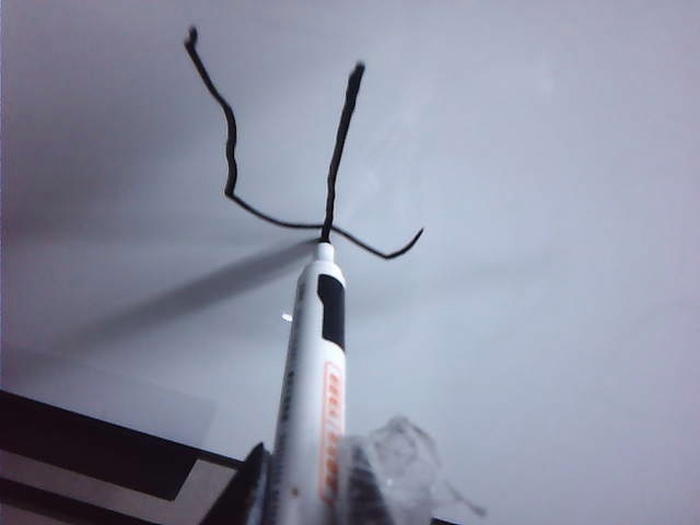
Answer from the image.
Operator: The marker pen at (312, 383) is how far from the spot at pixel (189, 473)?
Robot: ~0.287 m
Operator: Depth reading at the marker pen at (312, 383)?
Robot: 0.115 m.
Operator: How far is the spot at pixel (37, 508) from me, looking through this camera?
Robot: That's 0.328 m.
